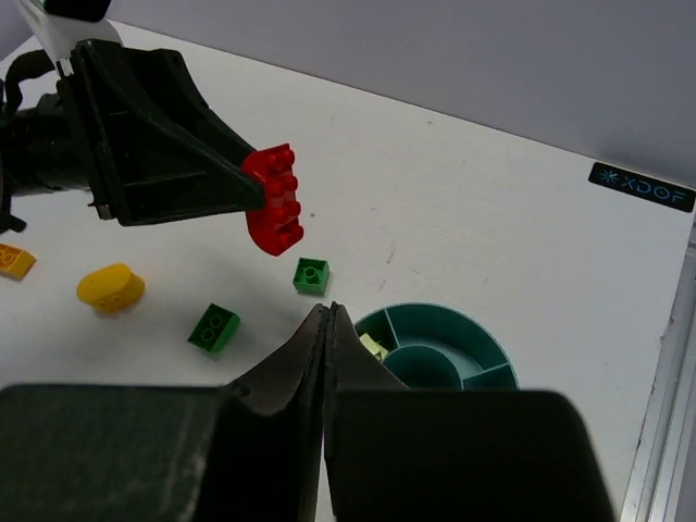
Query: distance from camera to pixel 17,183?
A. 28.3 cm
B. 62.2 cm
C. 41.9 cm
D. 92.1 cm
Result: A.
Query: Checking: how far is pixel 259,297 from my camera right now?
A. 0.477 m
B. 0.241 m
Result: A.
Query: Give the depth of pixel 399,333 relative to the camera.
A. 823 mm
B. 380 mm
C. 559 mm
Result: B.
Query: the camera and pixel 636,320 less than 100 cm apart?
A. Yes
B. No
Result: A.
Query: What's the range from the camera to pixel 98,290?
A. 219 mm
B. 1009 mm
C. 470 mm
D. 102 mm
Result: C.
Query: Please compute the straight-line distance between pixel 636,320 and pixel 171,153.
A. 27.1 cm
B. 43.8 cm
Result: B.
